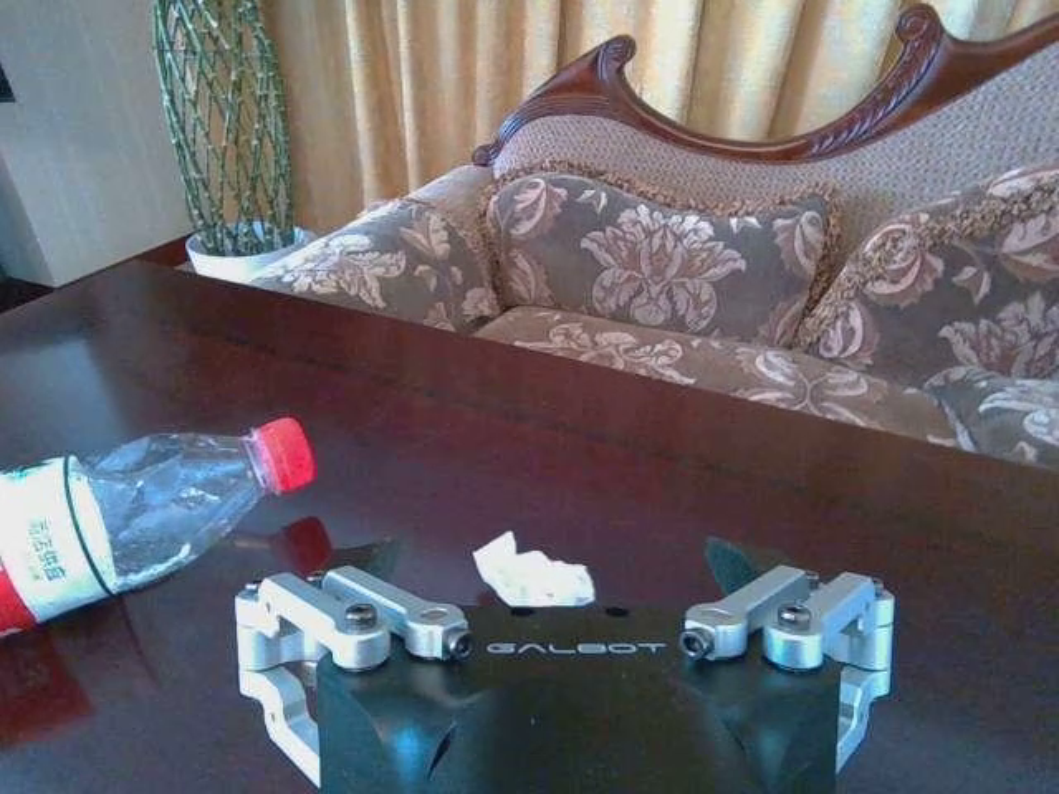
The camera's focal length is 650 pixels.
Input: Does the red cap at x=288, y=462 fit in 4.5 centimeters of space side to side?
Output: Yes
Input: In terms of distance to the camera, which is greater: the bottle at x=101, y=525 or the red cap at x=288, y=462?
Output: red cap
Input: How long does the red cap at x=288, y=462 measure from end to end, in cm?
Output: 3.1
